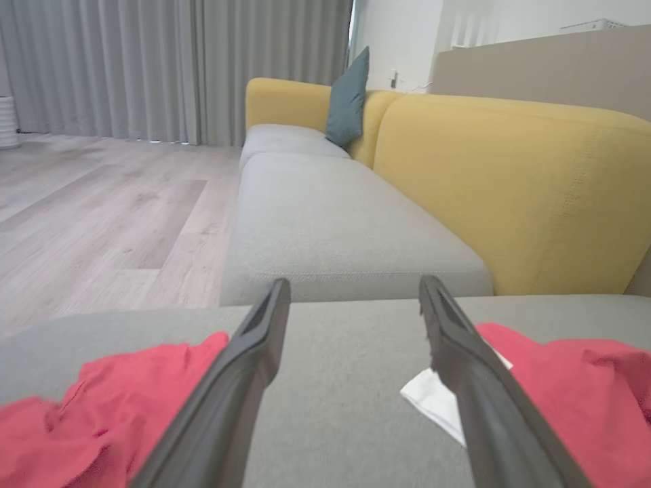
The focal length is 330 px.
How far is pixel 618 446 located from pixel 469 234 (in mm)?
658

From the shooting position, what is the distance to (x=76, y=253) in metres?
1.245

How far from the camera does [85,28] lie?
2964mm

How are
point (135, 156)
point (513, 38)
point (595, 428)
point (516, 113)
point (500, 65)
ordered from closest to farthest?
point (595, 428)
point (516, 113)
point (500, 65)
point (513, 38)
point (135, 156)

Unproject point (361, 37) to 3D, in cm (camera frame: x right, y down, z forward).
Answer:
(32.2, -182.6, 295.1)

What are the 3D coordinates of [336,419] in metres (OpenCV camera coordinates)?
(0.009, 0.149, 0.273)

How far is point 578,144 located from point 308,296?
568 mm

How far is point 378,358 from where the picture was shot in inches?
13.61

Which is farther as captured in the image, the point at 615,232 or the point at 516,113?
the point at 516,113

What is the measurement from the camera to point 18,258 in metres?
1.175

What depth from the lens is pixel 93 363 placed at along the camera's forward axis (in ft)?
1.026

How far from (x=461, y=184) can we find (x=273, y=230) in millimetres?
529

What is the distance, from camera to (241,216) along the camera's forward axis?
0.825 meters

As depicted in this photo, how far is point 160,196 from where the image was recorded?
190.1 centimetres

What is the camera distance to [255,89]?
264.6 cm

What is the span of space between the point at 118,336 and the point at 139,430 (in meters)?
0.171

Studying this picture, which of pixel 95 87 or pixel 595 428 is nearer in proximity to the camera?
pixel 595 428

